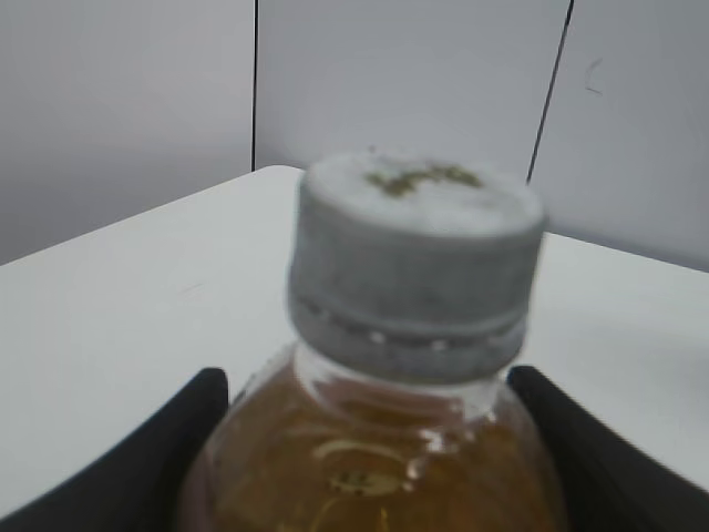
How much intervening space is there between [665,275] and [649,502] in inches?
21.28

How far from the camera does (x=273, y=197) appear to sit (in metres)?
0.628

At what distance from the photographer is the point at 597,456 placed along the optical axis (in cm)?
8.3

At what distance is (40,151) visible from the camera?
538mm

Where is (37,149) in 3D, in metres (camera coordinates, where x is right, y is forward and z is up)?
(-0.308, 0.534, 0.096)

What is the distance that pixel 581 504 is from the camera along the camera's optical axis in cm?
8.3

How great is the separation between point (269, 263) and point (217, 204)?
5.74 inches

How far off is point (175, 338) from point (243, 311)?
5.5 centimetres

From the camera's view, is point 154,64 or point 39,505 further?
point 154,64

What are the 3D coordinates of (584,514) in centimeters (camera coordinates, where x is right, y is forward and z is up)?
(3.4, 8.2, -4.0)

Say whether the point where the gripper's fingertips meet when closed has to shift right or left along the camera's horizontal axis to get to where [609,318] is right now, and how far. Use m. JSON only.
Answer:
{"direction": "right", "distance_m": 0.208}

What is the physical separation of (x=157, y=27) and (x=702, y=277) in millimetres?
626

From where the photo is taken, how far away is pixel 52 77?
525mm

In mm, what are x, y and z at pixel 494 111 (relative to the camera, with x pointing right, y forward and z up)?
(159, 619, 155)

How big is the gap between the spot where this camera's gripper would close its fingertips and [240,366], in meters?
0.245

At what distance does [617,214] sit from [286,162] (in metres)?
0.434

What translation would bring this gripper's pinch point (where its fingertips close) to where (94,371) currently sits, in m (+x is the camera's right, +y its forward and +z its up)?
(-0.158, 0.210, -0.039)

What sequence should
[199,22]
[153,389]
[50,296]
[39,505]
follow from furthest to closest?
[199,22]
[50,296]
[153,389]
[39,505]

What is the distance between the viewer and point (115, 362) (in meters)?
0.339

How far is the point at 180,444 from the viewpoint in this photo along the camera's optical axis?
0.296 ft

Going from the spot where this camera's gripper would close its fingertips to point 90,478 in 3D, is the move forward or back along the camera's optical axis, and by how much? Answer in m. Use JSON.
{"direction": "back", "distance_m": 0.041}

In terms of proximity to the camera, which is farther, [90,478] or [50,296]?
[50,296]

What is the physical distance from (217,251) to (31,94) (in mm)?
231

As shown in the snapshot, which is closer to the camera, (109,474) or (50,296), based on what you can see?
(109,474)

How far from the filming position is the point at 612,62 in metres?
0.552

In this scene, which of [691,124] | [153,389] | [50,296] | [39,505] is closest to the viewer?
[39,505]

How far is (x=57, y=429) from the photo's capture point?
0.287 meters
